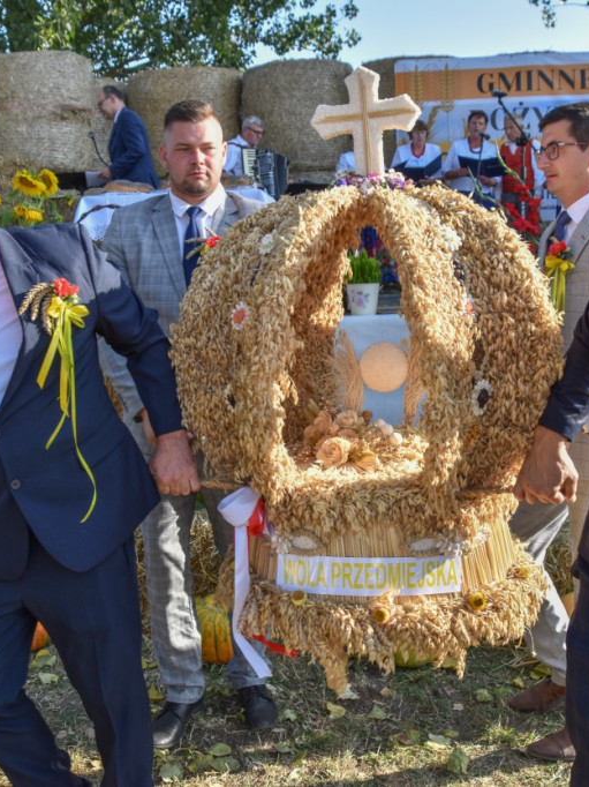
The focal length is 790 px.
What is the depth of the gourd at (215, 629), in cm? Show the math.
Endpoints: (210, 594), (219, 664)
True size ≈ 34.7 cm
Apparent size = √((219 - 210)² + (664 - 594)²) = 71 px
Distance = focal length × true size / apparent size = 790 × 34.7 / 71 = 386.1 cm
